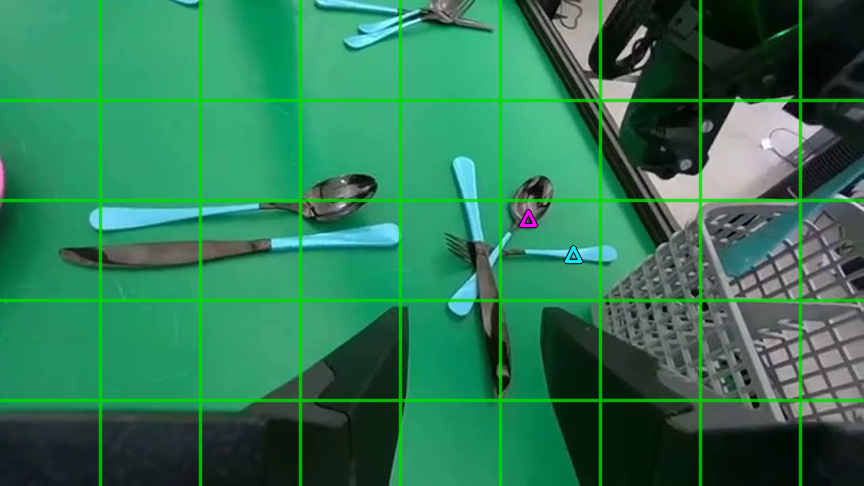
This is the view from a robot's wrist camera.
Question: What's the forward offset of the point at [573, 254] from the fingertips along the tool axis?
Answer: Around 27.6 cm to go.

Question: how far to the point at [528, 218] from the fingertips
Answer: Close to 30.5 cm.

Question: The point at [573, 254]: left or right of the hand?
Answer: Confirmed: right.

